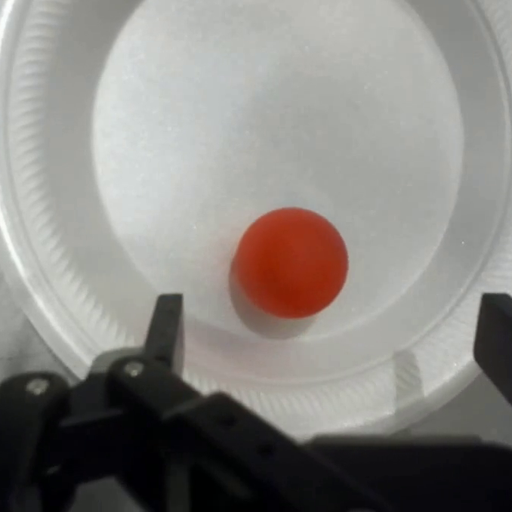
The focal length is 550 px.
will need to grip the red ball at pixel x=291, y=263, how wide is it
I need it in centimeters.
3.9

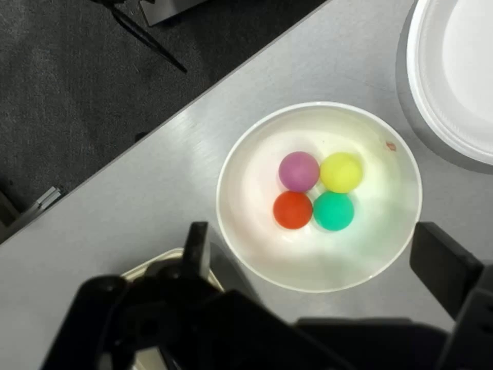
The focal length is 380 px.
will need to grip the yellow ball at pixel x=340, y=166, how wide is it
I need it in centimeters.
4.0

